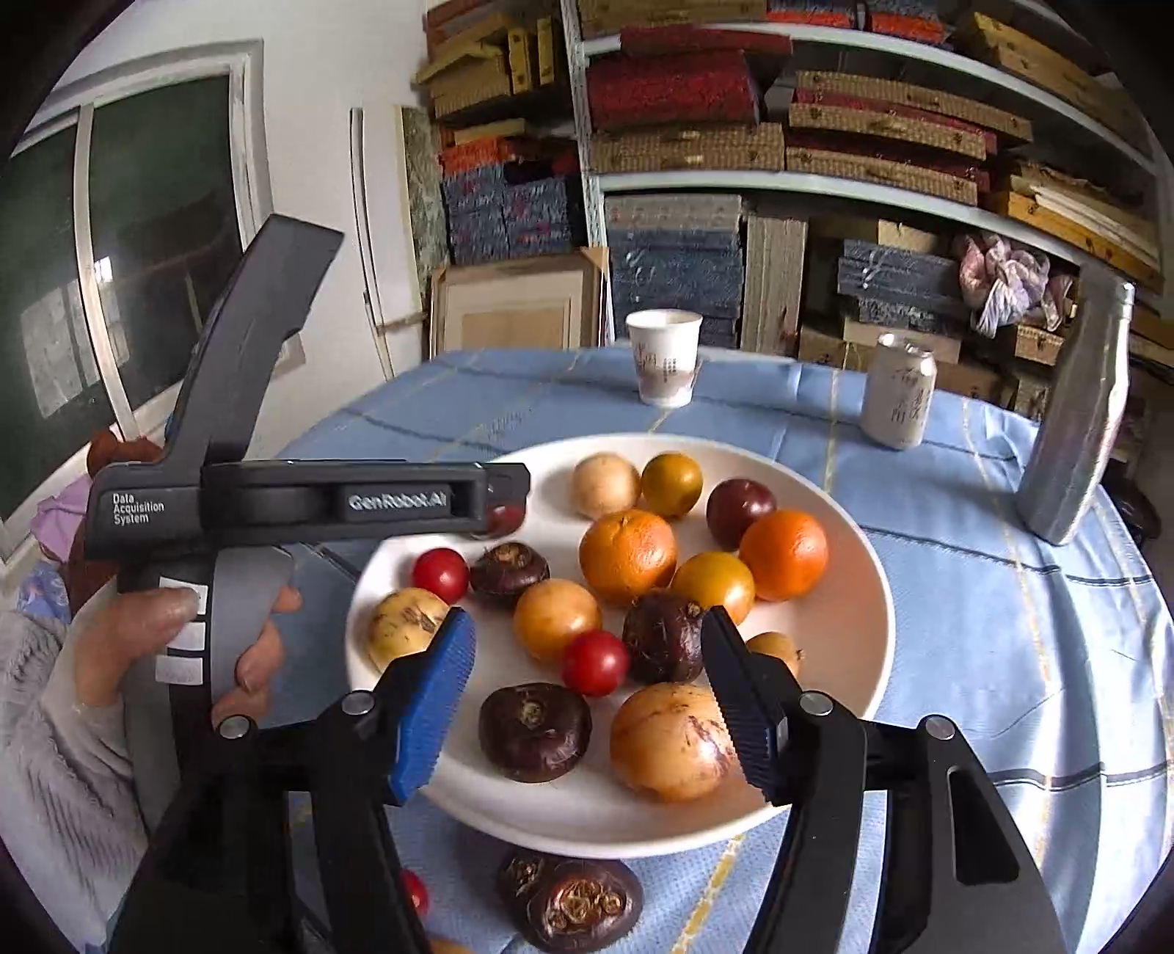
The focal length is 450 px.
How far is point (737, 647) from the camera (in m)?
0.092
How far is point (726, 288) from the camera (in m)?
1.118
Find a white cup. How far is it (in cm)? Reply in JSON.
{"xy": [662, 336], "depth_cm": 38.9}
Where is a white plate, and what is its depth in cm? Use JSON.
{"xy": [841, 627], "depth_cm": 17.6}
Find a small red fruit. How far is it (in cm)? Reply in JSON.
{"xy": [438, 571], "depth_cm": 21.2}
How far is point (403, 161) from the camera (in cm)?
113.2
